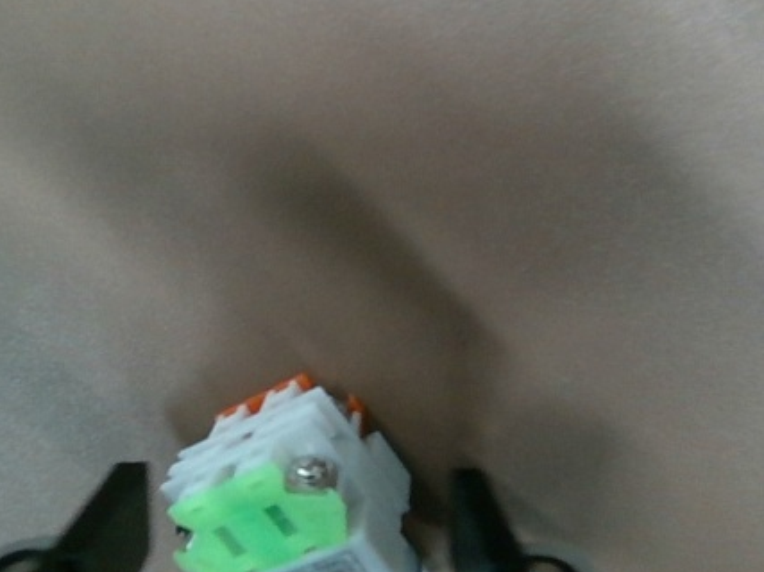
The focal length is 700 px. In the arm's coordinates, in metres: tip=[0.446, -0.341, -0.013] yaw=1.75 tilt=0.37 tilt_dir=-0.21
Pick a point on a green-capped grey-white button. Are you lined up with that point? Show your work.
Green-capped grey-white button: pixel (292, 537)
Spot straight below the gripper: (298, 495)
Error right in the picture: about 0.006 m
Error up in the picture: about 0.021 m (measured in the arm's xy plane; from this camera angle, the point appears below the landing spot)
Picture right, in the arm's axes = (cos(yaw), sin(yaw)) = (cos(1.75), sin(1.75)) = (-0.178, 0.984)
Picture up, in the arm's axes = (-sin(yaw), cos(yaw)) = (-0.984, -0.178)
Move = error right * picture right + error up * picture up = 0.006 * (-0.178, 0.984) + 0.021 * (-0.984, -0.178) = (-0.022, 0.002) m
Target = tip + move = (0.446, -0.341) + (-0.022, 0.002) = (0.424, -0.339) m
Length of the move = sqrt((-0.022)^2 + 0.002^2) = 0.022 m
Lined up (within 0.02 m)? 0.022 >= 0.02, so no
